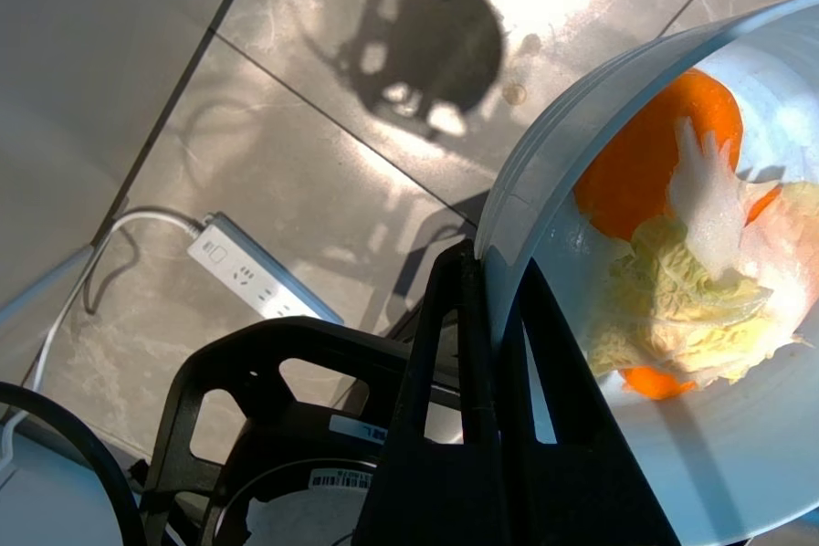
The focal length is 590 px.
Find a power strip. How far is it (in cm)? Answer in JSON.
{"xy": [231, 255], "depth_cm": 71.2}
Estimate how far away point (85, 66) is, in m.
0.379
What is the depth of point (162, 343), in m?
0.806
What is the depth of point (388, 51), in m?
0.624
